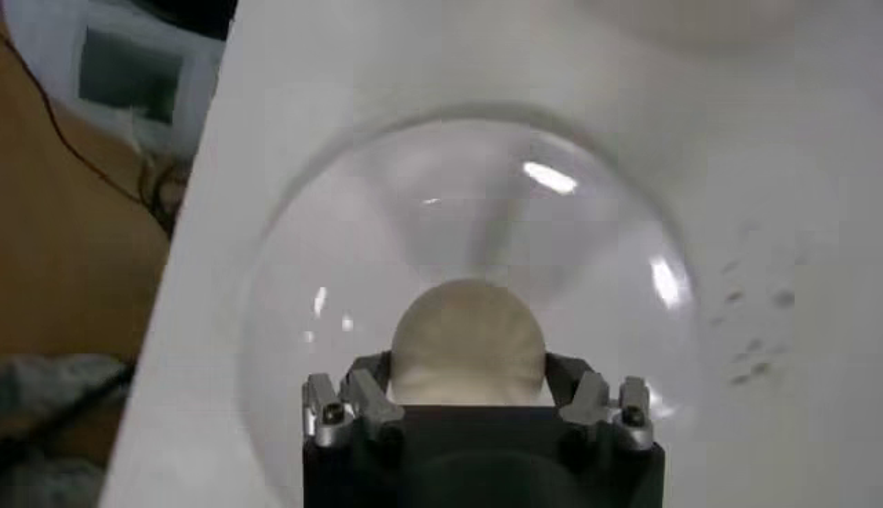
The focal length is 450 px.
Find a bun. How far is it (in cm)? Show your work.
Pixel: (468, 344)
Edges: (392, 342), (544, 342)
Span in pixels = 544 - 392 = 152 px
True span: about 7.6 cm
Distance = focal length * true span / span in pixels = 450 * 7.6 / 152 = 22.5 cm
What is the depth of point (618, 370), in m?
0.333
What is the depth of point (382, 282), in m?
0.322
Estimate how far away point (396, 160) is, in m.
0.301
